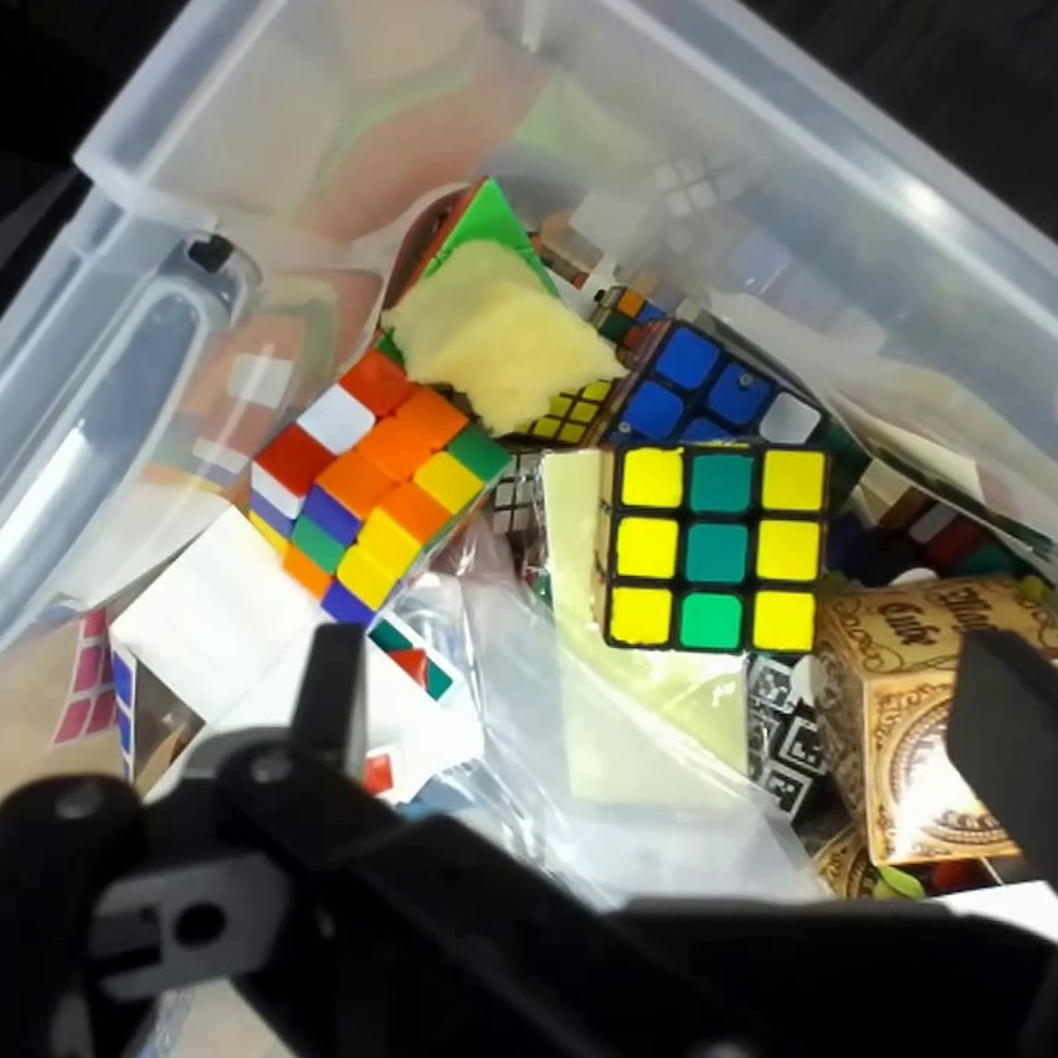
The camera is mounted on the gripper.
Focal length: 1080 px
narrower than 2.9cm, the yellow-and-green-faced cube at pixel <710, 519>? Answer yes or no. no
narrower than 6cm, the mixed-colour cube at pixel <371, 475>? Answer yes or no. no
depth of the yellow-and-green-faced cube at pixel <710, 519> Depth: 28.6cm.
